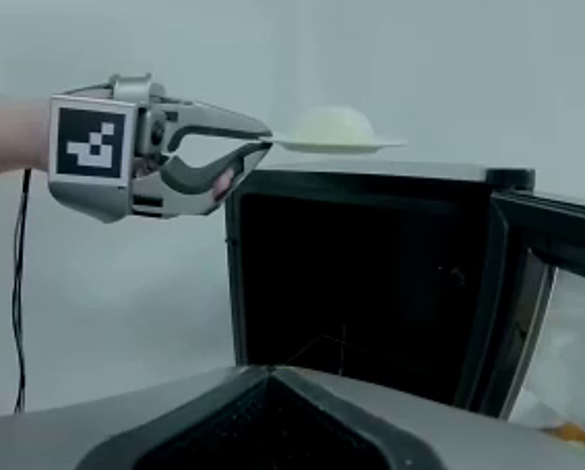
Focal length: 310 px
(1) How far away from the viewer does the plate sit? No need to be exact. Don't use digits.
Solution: twenty-eight centimetres
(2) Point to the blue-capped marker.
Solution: can't see any blue-capped marker
